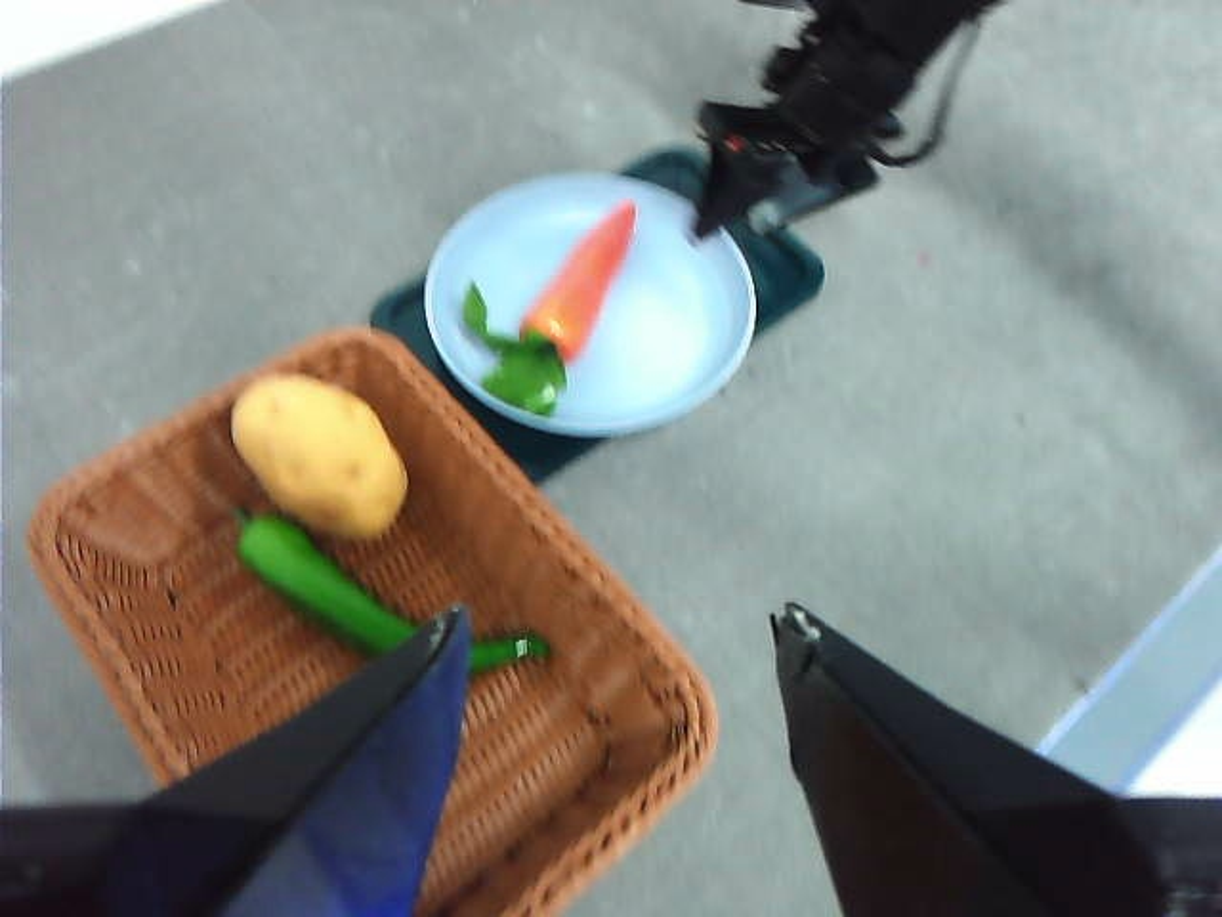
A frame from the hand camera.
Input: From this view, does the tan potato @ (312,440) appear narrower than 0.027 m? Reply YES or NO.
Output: NO
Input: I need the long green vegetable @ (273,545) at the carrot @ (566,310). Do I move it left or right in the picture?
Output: right
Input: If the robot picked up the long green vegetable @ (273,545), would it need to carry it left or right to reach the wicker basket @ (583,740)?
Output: right
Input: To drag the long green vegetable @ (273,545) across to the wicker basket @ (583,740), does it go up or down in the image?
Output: down
